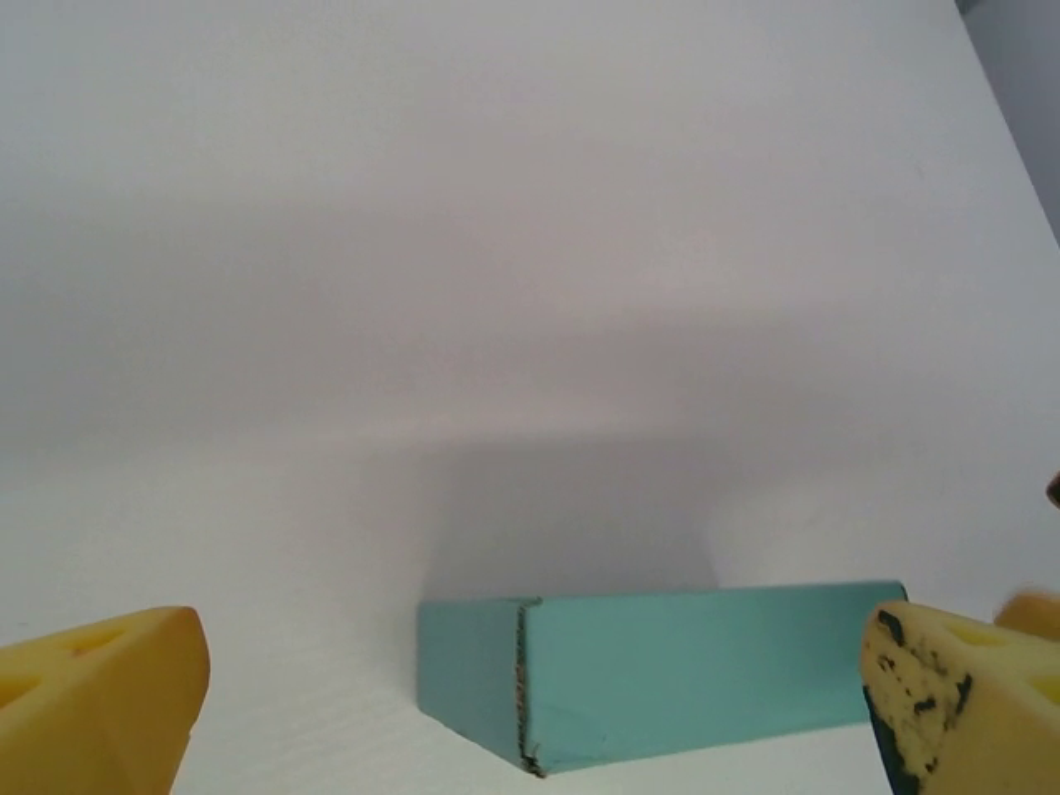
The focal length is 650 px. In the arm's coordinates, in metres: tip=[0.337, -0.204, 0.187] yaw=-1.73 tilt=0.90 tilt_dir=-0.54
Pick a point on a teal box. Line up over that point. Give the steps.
Teal box: pixel (572, 683)
Where the gripper would land: (339, 636)
Offset right in the image ≈ 0.043 m
Offset up in the image ≈ -0.010 m
Image right, in the arm's axes = (cos(yaw), sin(yaw)) = (cos(-1.73), sin(-1.73)) = (-0.159, -0.987)
Image up, in the arm's axes = (-sin(yaw), cos(yaw)) = (0.987, -0.159)
Move = offset right · image right + offset up · image up = 0.043 · (-0.159, -0.987) + (-0.010) · (0.987, -0.159) = (-0.017, -0.041) m
New position = tip + move = (0.337, -0.204) + (-0.017, -0.041) = (0.320, -0.245) m
Length of the move = √((-0.017)² + (-0.041)²) = 0.044 m
Already lined up (within 0.02 m)? 0.044 ≥ 0.02, so no
